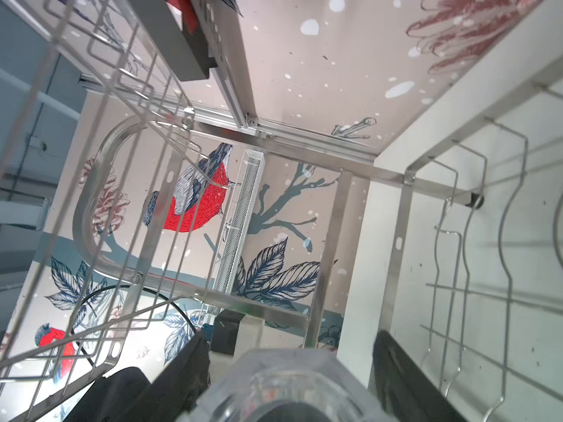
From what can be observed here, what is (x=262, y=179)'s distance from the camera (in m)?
0.750

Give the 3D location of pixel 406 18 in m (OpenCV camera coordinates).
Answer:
(0.178, -0.256, 0.323)

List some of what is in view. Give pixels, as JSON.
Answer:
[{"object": "glass tumbler", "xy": [284, 387]}, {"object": "white mesh tray", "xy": [245, 219]}]

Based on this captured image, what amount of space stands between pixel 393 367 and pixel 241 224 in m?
0.634

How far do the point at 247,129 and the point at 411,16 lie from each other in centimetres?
51.4

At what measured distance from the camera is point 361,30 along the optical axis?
364mm

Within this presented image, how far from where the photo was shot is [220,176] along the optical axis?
2.480ft

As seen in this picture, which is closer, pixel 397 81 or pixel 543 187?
pixel 543 187

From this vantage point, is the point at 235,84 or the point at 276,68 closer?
the point at 276,68

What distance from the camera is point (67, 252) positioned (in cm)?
75.8

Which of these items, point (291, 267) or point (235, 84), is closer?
point (235, 84)

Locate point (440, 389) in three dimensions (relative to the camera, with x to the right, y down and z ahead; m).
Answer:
(0.164, 0.173, 0.238)

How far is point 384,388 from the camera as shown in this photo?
8.1cm

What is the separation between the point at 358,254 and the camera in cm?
63.3

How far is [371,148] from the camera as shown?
2.324 feet

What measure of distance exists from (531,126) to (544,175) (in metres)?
0.050

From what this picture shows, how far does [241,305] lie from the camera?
0.246m

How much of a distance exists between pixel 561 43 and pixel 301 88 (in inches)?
16.75
